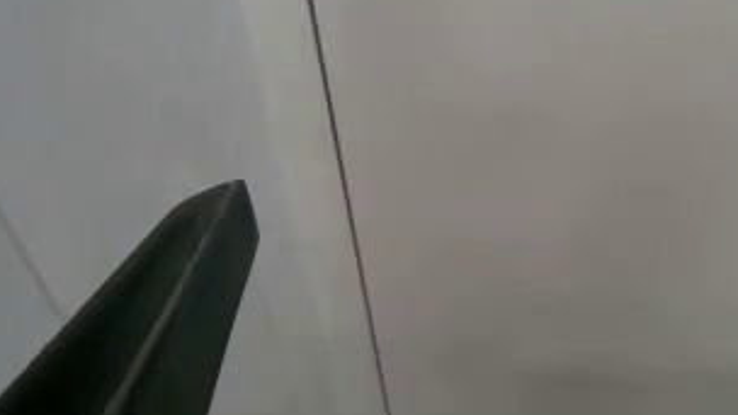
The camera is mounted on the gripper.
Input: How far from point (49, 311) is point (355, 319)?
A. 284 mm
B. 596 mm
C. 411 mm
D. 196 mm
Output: A
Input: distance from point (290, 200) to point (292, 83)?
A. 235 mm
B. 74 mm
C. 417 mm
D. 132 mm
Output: B
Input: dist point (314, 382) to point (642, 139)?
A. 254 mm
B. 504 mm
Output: A
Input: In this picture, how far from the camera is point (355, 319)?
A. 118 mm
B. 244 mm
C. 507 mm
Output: C
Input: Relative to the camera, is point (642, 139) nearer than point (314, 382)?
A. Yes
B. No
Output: A
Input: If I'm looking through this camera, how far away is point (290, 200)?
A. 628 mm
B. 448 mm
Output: B
